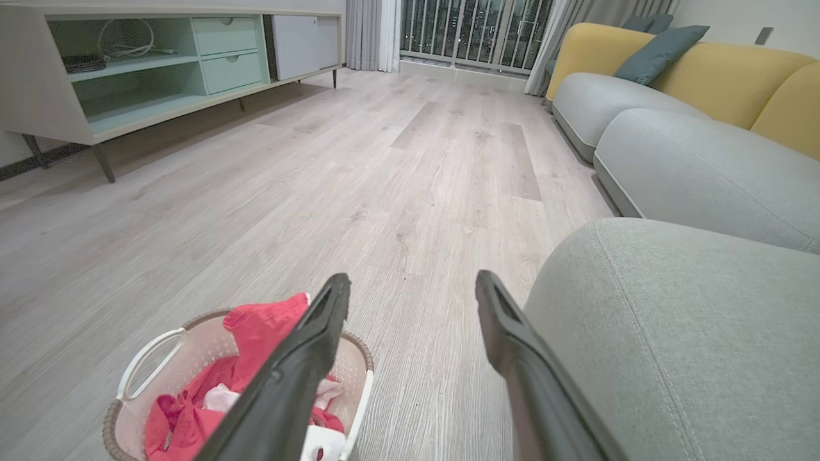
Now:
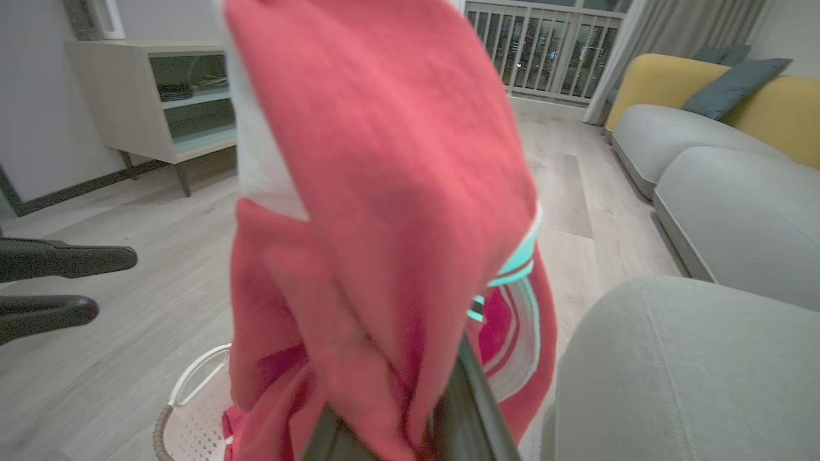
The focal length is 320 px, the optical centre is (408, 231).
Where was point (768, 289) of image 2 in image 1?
[698, 229]
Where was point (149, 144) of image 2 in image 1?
[59, 124]
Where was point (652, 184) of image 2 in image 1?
[592, 148]
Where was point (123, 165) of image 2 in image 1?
[29, 152]
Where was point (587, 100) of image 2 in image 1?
[527, 71]
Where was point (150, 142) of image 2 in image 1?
[61, 122]
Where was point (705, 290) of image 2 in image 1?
[652, 225]
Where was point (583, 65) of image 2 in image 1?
[521, 38]
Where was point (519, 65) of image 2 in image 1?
[460, 38]
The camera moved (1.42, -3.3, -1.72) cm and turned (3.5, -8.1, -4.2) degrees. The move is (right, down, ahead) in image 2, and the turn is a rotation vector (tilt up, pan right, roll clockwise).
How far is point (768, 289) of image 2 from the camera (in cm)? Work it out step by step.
Match in image 1: (698, 229)
Lens distortion: too large to triangulate
Depth by eye: about 69.3 cm
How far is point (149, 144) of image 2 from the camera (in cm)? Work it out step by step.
Match in image 1: (59, 124)
Lens distortion: too large to triangulate
Depth by eye: about 113.7 cm
